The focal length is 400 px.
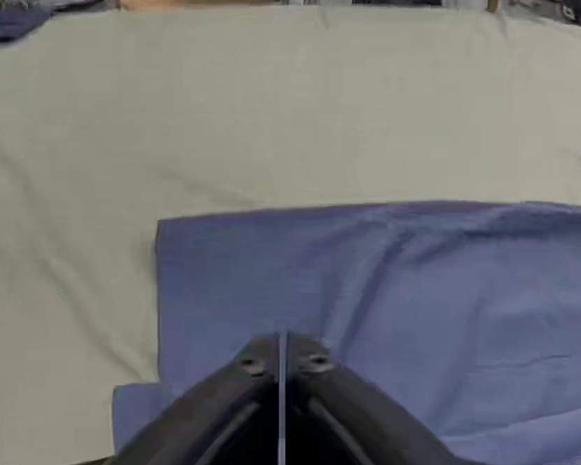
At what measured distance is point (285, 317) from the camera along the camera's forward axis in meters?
0.245

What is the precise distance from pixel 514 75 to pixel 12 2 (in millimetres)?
4646

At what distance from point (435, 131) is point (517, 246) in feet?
0.599

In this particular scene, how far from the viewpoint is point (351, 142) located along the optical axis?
39.7 centimetres

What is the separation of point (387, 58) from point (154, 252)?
18.84 inches

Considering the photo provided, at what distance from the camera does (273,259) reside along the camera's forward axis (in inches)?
10.90

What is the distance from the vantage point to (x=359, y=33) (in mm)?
667

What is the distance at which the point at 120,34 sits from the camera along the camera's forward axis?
0.662m

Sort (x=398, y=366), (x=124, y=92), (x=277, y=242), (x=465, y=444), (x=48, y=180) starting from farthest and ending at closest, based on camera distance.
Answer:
1. (x=124, y=92)
2. (x=48, y=180)
3. (x=277, y=242)
4. (x=398, y=366)
5. (x=465, y=444)

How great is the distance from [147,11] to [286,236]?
79.5cm

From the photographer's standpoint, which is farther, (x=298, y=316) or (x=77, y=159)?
(x=77, y=159)

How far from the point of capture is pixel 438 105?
0.464 metres

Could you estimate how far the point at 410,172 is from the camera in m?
0.364

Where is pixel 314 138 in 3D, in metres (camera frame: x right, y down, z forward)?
(0.025, -0.095, 0.399)

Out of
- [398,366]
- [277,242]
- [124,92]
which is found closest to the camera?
[398,366]

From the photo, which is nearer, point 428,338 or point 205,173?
point 428,338

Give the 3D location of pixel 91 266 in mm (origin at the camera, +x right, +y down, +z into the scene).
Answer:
(-145, 29, 271)

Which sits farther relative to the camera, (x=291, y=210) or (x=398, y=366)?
(x=291, y=210)

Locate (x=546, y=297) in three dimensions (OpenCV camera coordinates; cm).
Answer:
(18.4, 5.4, 25.2)

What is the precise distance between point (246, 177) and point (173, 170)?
0.226 feet

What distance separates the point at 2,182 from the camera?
12.93 inches

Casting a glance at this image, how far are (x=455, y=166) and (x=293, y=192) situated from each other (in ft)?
0.551

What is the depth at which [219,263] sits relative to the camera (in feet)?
0.904
